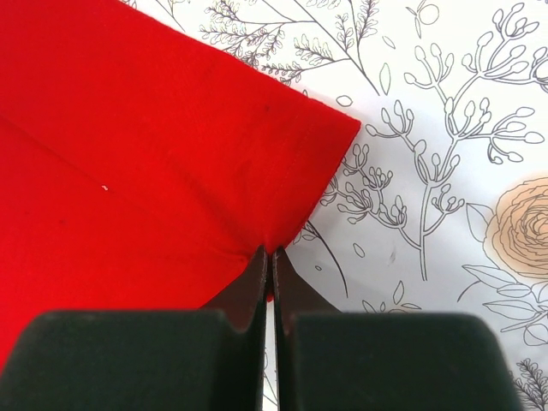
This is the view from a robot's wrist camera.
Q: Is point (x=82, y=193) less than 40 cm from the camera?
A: Yes
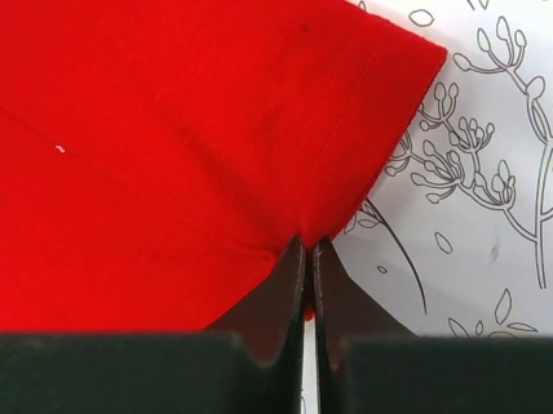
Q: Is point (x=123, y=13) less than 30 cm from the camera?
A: Yes
